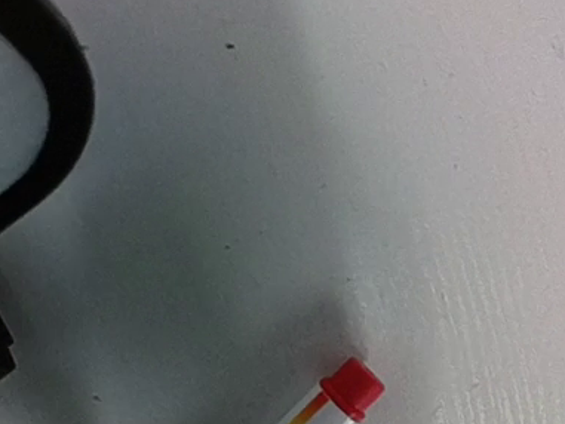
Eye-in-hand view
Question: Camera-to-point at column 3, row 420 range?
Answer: The point at column 3, row 420 has a depth from the camera of 9.1 cm.

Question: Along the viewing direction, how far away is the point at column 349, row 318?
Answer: In this image, the depth of the point at column 349, row 318 is roughly 9.3 cm.

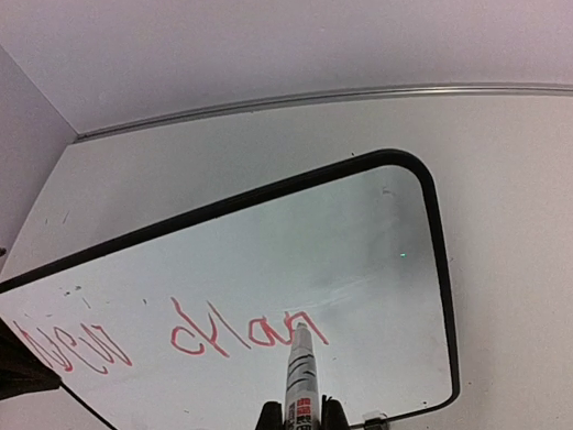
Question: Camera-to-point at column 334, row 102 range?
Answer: The point at column 334, row 102 has a depth from the camera of 51.2 cm.

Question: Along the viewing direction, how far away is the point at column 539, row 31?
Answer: In this image, the depth of the point at column 539, row 31 is roughly 36.9 cm.

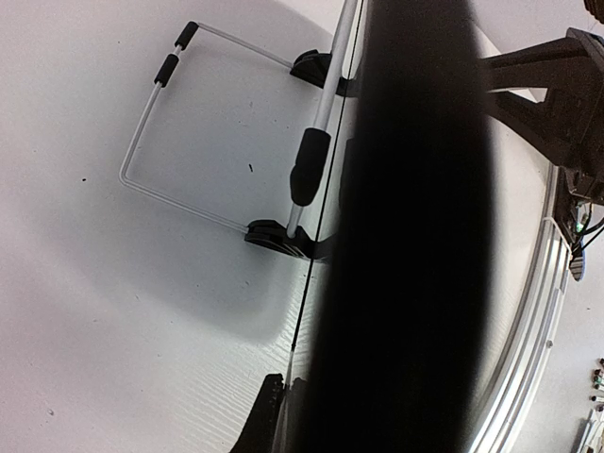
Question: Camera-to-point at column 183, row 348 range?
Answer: The point at column 183, row 348 has a depth from the camera of 19.5 cm.

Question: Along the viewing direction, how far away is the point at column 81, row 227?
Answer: In this image, the depth of the point at column 81, row 227 is roughly 18.6 cm.

